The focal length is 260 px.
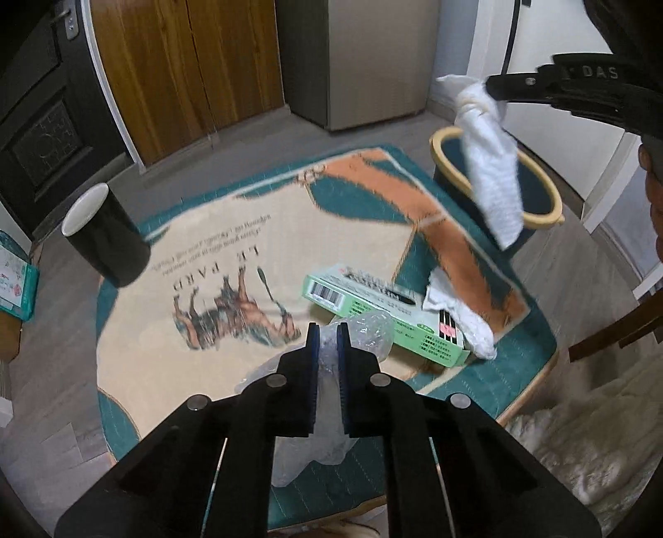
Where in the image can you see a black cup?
(105,236)

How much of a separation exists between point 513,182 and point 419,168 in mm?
269

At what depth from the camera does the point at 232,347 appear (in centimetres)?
21.9

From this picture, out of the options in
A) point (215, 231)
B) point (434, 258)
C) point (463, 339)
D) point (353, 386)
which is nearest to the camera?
point (353, 386)

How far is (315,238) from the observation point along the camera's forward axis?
0.288 meters

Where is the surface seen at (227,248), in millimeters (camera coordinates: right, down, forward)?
(-118, -27, 283)

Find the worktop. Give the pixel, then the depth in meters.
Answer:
[517,360], 0.193 meters

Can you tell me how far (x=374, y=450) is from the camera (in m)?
0.164

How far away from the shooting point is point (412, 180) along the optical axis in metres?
0.331

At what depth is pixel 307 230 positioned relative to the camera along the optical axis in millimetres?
295

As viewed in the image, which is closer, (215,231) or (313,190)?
(215,231)

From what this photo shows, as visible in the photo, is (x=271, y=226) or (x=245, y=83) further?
(x=245, y=83)

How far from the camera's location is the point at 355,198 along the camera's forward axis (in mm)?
320

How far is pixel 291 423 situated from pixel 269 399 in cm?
1.0

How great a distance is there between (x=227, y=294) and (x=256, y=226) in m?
0.095

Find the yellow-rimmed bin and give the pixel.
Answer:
(543, 215)

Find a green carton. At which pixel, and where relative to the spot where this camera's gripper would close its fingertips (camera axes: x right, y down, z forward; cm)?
[416, 334], offset (6.2, 0.9, 3.8)

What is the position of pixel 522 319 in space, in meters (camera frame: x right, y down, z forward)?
(0.210, 0.052, 0.214)

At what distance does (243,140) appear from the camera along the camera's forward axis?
33.59 inches

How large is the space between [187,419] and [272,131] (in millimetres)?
1031

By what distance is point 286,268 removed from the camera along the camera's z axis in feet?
0.876
